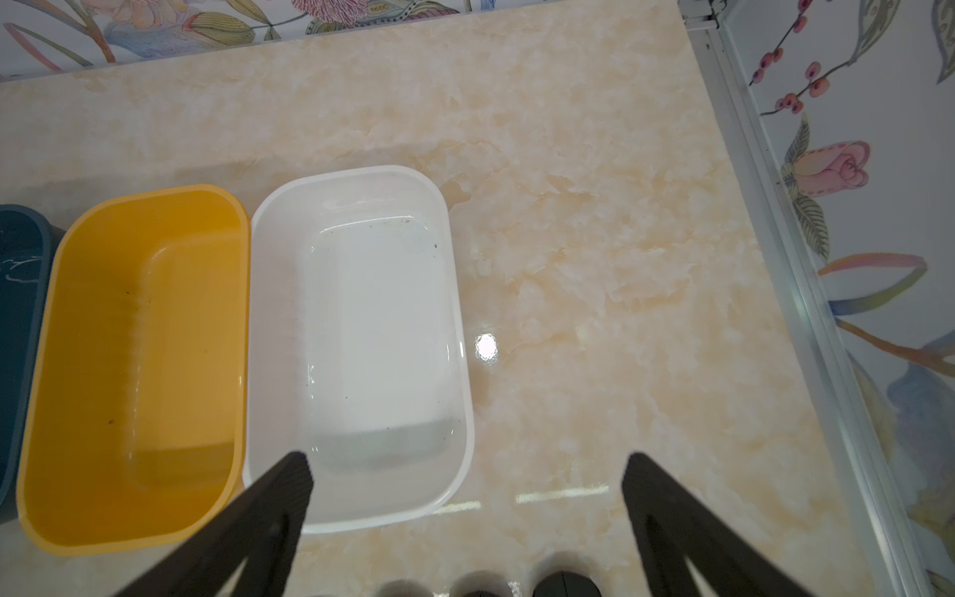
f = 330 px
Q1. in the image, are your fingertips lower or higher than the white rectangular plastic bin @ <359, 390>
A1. lower

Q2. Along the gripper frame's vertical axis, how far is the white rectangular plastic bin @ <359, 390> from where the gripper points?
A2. down by 4.9 inches

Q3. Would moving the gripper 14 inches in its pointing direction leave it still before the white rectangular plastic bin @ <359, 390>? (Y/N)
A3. N

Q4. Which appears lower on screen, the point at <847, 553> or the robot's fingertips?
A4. the point at <847, 553>

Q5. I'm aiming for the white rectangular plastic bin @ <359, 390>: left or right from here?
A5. left

